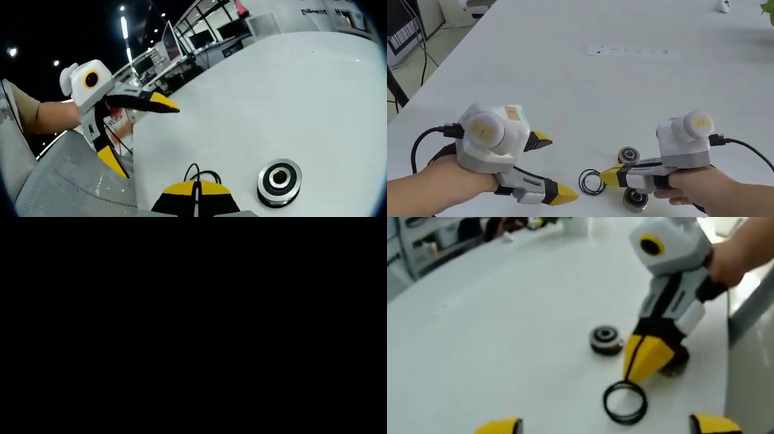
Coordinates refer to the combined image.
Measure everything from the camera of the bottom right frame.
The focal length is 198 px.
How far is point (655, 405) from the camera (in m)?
0.19
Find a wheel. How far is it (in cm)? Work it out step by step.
Location: (606, 339)
Edges: (606, 324), (606, 355)
Size in the image = 355 - 324 = 31 px
True size ~ 4.1 cm
Distance from the camera = focal length * true size / size in the image = 198 * 4.1 / 31 = 26.2 cm
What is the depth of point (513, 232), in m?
1.09
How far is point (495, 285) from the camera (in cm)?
44.2
